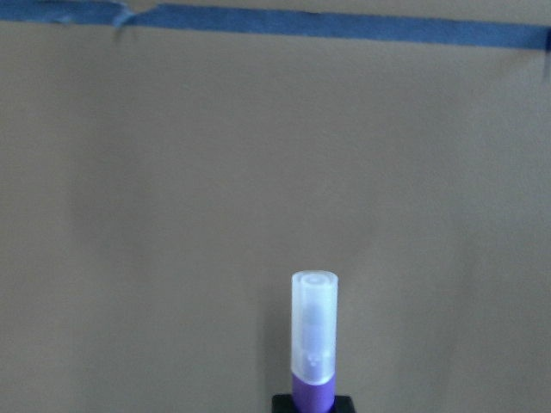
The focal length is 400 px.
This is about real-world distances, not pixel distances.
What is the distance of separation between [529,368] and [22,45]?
275 millimetres

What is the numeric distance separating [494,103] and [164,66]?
5.68 inches

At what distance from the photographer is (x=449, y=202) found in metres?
0.180

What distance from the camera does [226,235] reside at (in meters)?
0.183

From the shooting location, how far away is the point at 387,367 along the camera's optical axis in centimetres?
18.9

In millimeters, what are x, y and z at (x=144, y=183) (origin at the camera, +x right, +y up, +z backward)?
(-60, 10, -180)

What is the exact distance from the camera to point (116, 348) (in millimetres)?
191

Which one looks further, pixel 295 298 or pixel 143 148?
pixel 143 148

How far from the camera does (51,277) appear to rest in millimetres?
186

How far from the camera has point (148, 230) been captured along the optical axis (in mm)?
183

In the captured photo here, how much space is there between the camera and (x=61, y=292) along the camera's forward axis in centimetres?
18.7

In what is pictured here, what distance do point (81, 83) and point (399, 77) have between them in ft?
0.453

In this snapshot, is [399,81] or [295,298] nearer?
[295,298]

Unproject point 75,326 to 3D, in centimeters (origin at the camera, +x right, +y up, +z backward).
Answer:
(-9.6, -5.8, -18.9)

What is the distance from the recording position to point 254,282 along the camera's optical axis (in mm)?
186

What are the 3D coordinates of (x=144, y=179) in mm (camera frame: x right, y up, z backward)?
(-60, 12, -179)

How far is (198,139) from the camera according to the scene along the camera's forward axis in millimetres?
177

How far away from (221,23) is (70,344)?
16.4 cm

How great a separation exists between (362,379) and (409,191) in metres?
0.092

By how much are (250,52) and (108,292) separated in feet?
0.418
